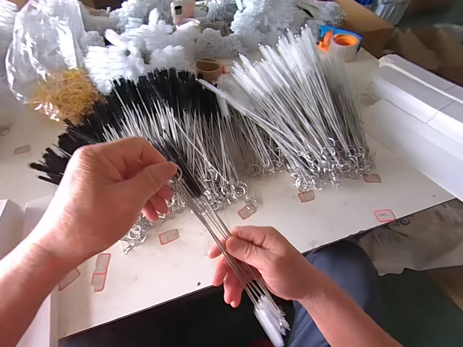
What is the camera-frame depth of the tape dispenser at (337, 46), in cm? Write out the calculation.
Edge pixels: (319, 36), (359, 49)
True size across the view ≈ 15.0 cm
Size in pixels = √((359 − 319)² + (49 − 36)²) = 42 px
Focal length ≈ 220 px
Distance = focal length × true size ÷ size in pixels = 220 × 15.0 ÷ 42 = 78.6 cm
